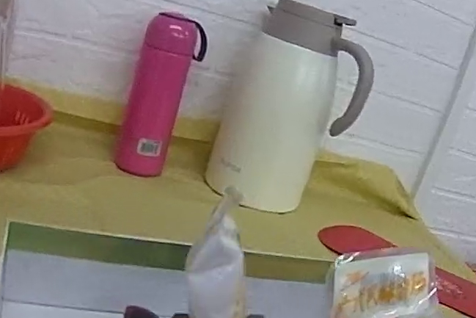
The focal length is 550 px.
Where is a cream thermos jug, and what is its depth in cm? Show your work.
Location: (276, 117)
Edge pixels: (244, 204), (337, 15)
Size in pixels = √((337 − 244)² + (204 − 15)²) = 211 px
True size ≈ 25.9 cm
Distance = focal length × true size ÷ size in pixels = 550 × 25.9 ÷ 211 = 67.5 cm
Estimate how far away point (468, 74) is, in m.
0.818
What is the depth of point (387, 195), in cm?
83.1
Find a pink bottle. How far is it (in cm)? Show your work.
Location: (170, 51)
Edge pixels: (132, 173), (184, 17)
Size in pixels = √((184 − 132)² + (173 − 17)²) = 164 px
True size ≈ 20.1 cm
Distance = focal length × true size ÷ size in pixels = 550 × 20.1 ÷ 164 = 67.4 cm
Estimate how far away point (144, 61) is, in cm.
63.0
